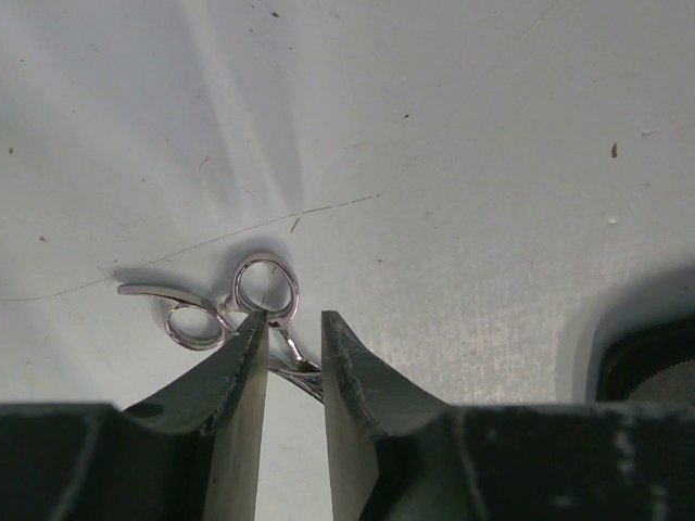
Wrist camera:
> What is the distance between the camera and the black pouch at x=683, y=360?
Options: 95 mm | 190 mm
190 mm
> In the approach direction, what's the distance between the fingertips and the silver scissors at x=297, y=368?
12 mm.
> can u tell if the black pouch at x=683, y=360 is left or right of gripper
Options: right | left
right
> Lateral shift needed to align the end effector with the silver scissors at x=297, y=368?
Right 1 mm.
